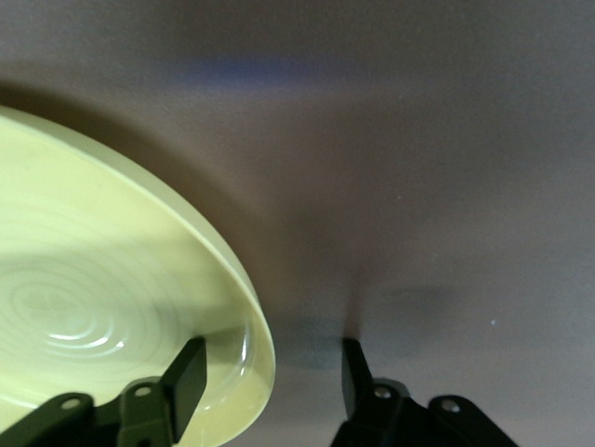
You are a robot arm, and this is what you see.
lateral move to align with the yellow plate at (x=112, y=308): left: 6.1 cm
